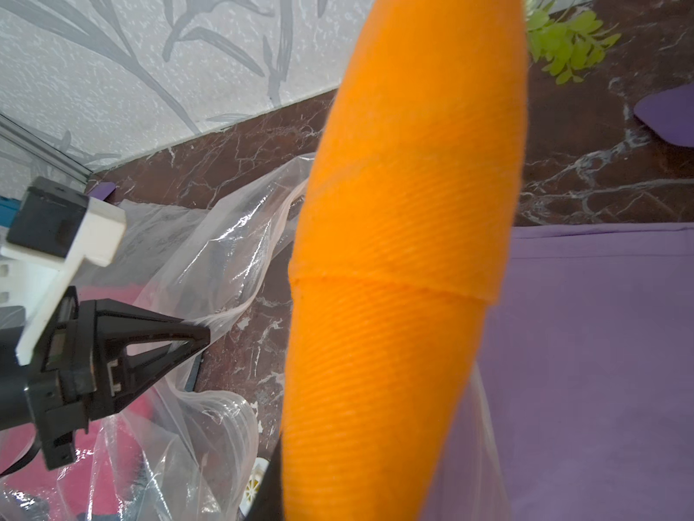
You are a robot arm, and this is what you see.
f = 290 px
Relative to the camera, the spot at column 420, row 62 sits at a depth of 3 in.
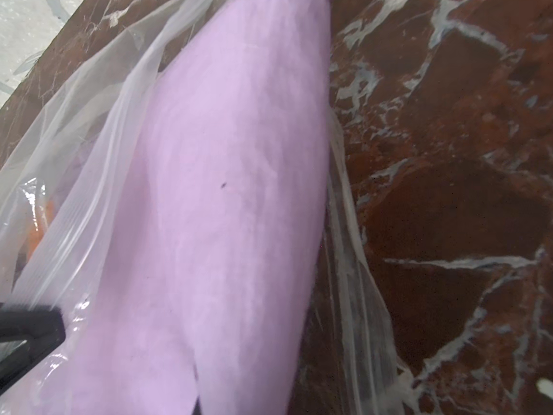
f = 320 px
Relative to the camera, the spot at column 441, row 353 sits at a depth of 6 in.
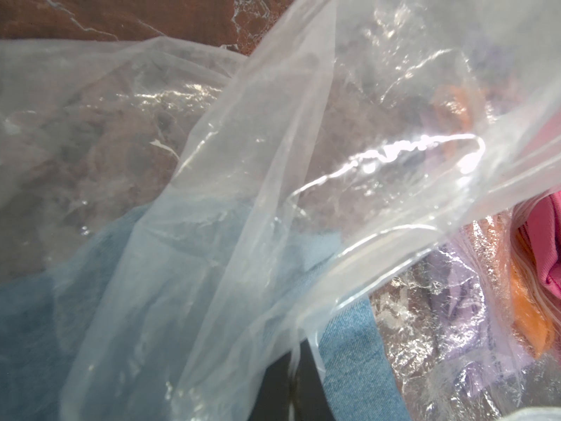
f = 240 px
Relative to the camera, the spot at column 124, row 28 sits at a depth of 6 in.
